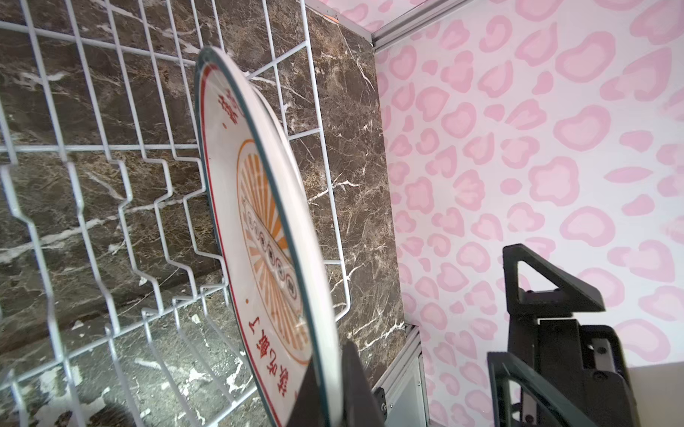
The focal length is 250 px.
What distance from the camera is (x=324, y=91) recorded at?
18.05 inches

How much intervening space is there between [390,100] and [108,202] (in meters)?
0.62

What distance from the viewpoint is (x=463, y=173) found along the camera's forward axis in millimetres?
599

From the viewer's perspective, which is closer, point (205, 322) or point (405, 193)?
point (205, 322)

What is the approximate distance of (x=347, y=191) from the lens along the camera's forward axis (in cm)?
50.0

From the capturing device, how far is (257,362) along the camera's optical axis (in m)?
0.17

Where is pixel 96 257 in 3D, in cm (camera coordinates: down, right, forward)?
(3.6, -21.8, 21.6)

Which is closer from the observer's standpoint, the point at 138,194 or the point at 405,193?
the point at 138,194

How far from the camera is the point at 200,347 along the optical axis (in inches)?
11.08

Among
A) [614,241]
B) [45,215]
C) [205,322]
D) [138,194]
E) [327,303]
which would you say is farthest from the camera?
[614,241]

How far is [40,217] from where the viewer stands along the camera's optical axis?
19.2 centimetres

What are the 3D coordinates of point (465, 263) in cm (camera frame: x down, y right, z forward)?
(11.5, 30.4, 63.3)

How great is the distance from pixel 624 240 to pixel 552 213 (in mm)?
107

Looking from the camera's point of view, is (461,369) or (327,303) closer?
(327,303)

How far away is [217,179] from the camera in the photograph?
176 millimetres

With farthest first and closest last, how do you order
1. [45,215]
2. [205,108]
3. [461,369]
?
[461,369]
[45,215]
[205,108]

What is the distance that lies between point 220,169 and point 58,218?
157 millimetres

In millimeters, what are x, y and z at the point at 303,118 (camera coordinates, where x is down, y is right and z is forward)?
(-148, -65, 415)

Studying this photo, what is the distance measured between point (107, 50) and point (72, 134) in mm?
83

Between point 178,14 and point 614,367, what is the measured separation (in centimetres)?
50.2

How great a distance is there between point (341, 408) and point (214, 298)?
10.95 inches

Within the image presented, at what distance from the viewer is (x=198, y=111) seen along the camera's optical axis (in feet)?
0.51

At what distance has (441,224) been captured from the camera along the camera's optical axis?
65.1 cm
